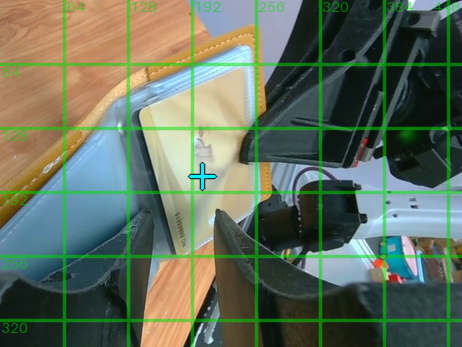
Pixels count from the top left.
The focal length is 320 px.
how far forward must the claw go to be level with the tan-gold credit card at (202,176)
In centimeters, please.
1.1 centimeters or so.
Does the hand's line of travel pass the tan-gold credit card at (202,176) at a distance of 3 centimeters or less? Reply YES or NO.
YES
